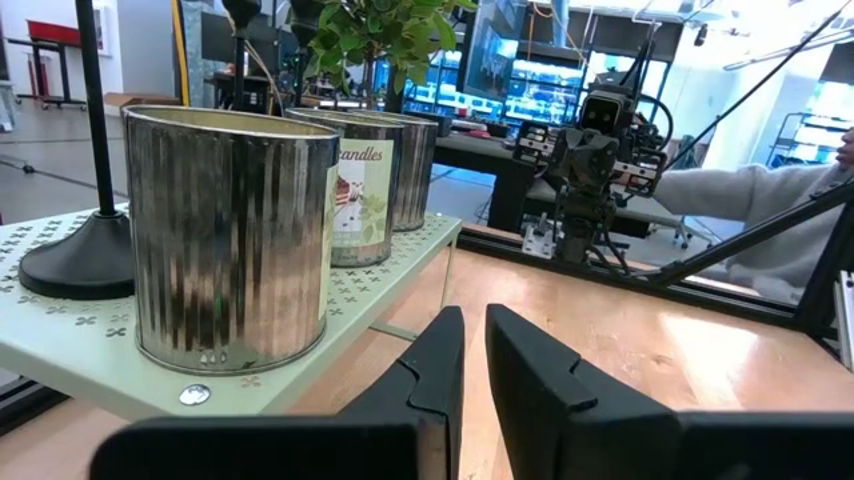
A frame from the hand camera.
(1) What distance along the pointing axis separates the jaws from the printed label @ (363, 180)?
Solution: 0.155 m from the fingertips.
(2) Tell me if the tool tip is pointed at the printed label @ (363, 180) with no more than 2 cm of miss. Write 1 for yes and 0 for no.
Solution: 0
